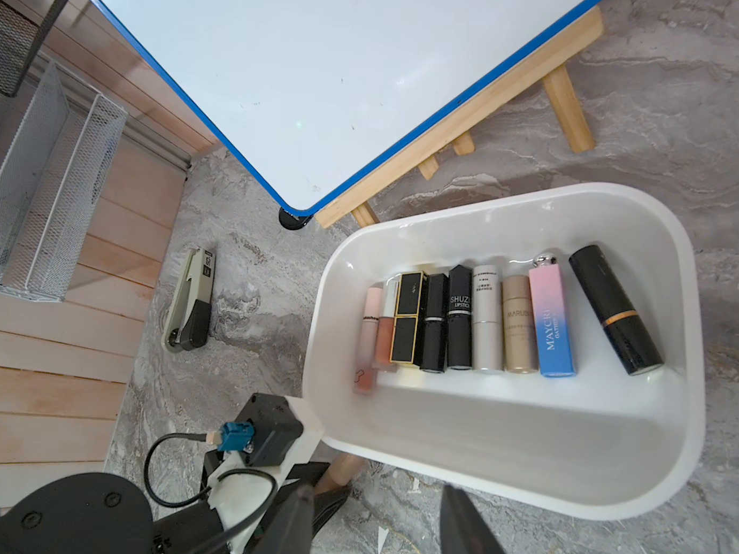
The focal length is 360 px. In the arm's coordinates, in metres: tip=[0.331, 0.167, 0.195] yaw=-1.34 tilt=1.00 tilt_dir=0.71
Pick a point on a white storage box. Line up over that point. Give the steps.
White storage box: at (587, 446)
Spot straight below the gripper: (524, 490)
Gap right in the image ≈ 0.025 m
Gap up in the image ≈ 0.021 m
Image right, in the arm's axes = (cos(yaw), sin(yaw)) = (cos(-1.34), sin(-1.34)) = (0.229, -0.973)
Image up, in the arm's axes = (-sin(yaw), cos(yaw)) = (0.973, 0.229)
Move = gap right · image right + gap up · image up = 0.025 · (0.229, -0.973) + 0.021 · (0.973, 0.229) = (0.026, -0.020) m
New position = tip + move = (0.331, 0.167) + (0.026, -0.020) = (0.357, 0.147) m
Length of the move = √(0.026² + (-0.020)²) = 0.033 m
Lined up before the move (within 0.02 m)? 0.033 ≥ 0.02, so no
